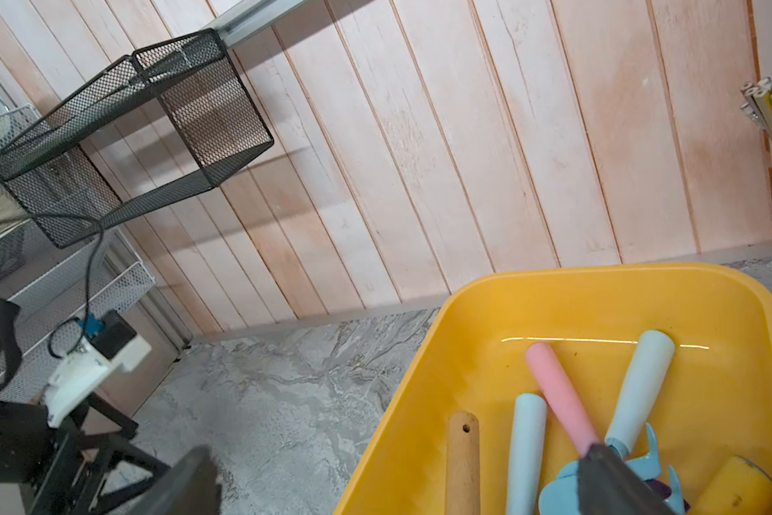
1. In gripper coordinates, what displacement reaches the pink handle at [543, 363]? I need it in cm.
right 11.9; down 18.4; forward 22.6
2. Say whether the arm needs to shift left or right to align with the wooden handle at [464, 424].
right
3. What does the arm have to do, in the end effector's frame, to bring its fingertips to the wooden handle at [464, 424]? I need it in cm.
right 4.3; down 17.8; forward 16.2
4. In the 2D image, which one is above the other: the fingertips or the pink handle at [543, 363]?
the pink handle at [543, 363]
